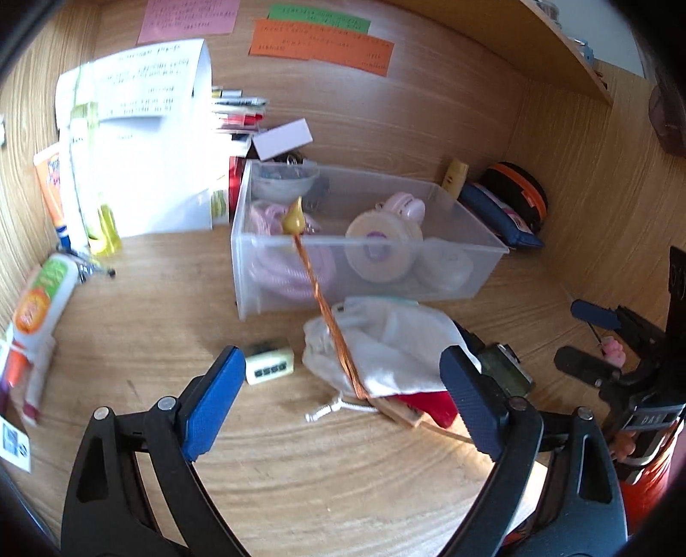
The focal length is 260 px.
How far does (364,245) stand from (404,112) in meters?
0.331

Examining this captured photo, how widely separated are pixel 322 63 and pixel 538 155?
17.17 inches

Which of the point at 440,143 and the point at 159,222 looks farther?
the point at 440,143

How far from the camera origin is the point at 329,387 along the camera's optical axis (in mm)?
173

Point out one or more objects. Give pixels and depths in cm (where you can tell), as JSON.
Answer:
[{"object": "clear plastic bin", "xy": [450, 205]}, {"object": "white box", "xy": [282, 137], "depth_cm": 29.2}, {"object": "gold gourd charm", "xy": [294, 220], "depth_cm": 16.5}, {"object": "cream tape roll", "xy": [381, 249], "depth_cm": 19.1}, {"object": "white cloth pouch", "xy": [398, 347]}, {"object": "small eraser", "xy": [269, 364], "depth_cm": 15.7}]

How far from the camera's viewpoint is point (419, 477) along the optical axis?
12.8 centimetres

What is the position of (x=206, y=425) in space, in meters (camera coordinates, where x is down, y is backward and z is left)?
(0.048, -0.067, 0.044)

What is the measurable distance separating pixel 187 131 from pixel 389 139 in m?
0.324

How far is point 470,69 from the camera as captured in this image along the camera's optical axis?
32.5 centimetres

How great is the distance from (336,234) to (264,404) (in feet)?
0.726

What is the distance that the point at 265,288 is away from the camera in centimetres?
19.2

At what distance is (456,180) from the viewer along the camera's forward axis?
43.4cm

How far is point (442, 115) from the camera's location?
38.8 centimetres

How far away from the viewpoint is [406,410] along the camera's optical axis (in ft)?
0.506

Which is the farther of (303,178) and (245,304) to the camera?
(303,178)

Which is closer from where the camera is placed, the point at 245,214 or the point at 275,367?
the point at 275,367

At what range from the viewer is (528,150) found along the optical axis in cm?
39.7

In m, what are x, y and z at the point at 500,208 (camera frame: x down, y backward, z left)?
(-0.117, -0.384, -0.272)
